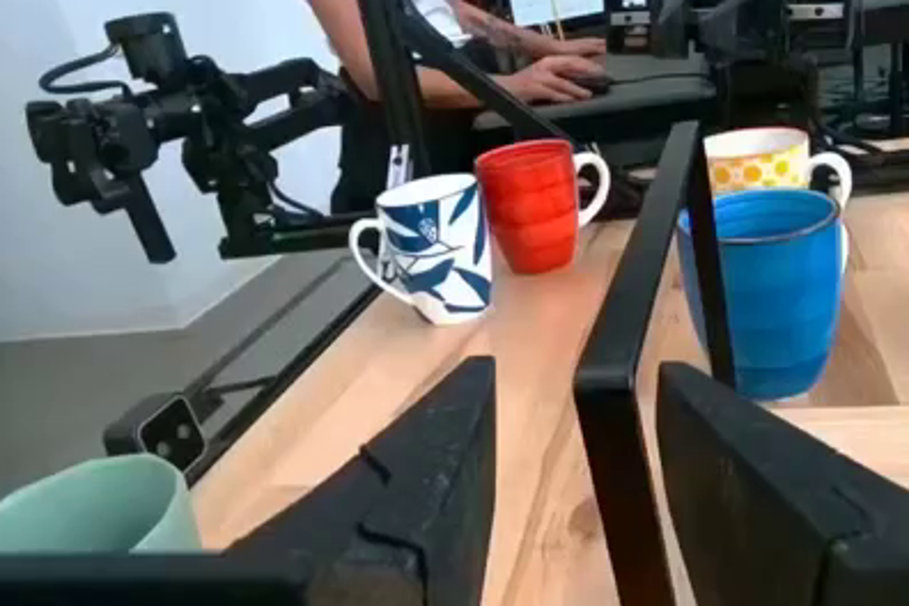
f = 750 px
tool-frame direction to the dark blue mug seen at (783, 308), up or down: down
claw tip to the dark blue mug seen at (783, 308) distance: 12.2 inches
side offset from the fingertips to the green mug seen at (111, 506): left: 6.8 inches
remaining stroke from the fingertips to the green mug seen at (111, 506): 5.9 inches
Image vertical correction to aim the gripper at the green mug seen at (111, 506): down
